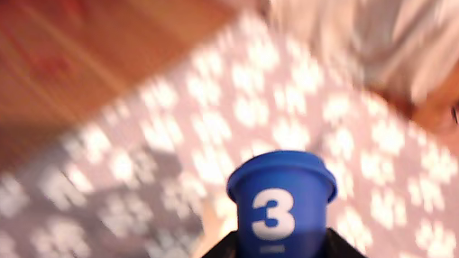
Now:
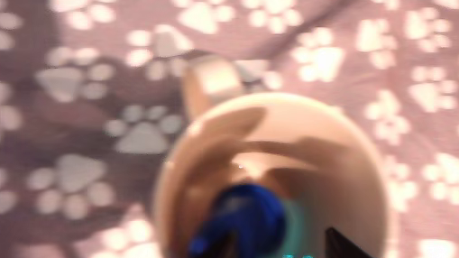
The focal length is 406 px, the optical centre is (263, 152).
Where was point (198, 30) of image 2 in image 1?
[212, 179]
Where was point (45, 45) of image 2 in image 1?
[110, 196]
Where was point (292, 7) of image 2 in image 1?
hidden
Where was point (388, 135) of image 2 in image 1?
[355, 245]
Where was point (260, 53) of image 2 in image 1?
hidden
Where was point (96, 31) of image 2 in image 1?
[144, 184]
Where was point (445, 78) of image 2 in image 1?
[395, 201]
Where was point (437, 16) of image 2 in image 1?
[383, 159]
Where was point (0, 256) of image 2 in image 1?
out of view
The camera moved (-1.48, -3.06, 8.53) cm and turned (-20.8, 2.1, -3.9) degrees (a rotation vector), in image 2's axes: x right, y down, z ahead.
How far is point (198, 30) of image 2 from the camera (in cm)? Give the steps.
Same point in image 1: (212, 179)
Lens distortion: small
Without the rotation = (212, 179) rotated by (20.8, -2.1, 3.9) degrees = (197, 23)
Shift in y = 23 - 30 = -7 px, too small to triangulate
Depth by eye ≈ 22.4 cm
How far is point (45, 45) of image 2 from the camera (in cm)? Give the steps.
Same point in image 1: (110, 196)
Lens distortion: small
Without the rotation = (110, 196) rotated by (20.8, -2.1, 3.9) degrees = (90, 34)
Shift in x = 90 - 45 = 45 px
Pixels from centre = 90 - 263 = -173 px
Depth = (focal length · move right - pixels from centre · move ahead) / shift = (406 · (-1.48) - (-173) · 8.53) / 45 = (-600.88 - (-1475.69)) / 45 = 874.81 / 45 = 19.4 cm
